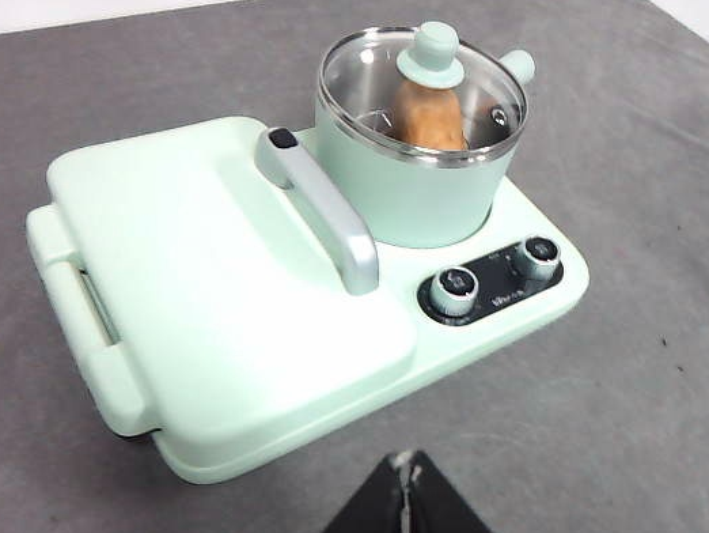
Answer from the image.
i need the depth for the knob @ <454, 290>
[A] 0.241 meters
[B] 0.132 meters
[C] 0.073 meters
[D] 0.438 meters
[D] 0.438 meters
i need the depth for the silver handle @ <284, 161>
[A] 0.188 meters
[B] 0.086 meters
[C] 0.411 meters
[C] 0.411 meters
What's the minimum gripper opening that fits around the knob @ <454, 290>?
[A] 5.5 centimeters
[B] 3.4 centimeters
[B] 3.4 centimeters
